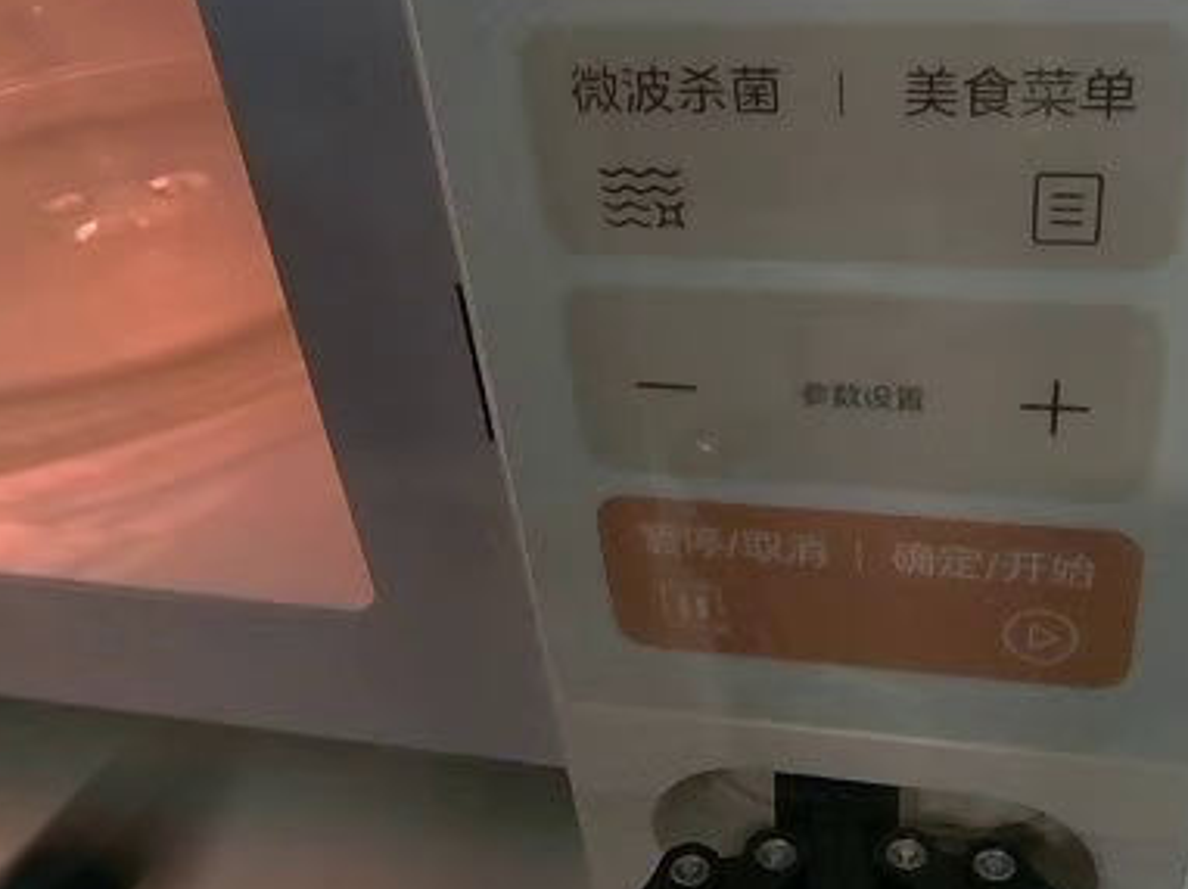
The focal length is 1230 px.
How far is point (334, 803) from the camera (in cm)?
21.8
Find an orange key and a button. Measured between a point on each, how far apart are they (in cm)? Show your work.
Orange key: at (866, 595), depth ~ 13.2 cm
Button: at (704, 803), depth ~ 14.9 cm
Offset in the image plane ~ 3.5 cm
Depth offset = 14.9 - 13.2 = 1.7 cm
Straight-line distance = sqrt(offset in the image plane**2 + depth offset**2) = sqrt(3.5**2 + 1.7**2) = 3.9 cm
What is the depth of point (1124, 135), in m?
0.10
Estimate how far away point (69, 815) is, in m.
0.22
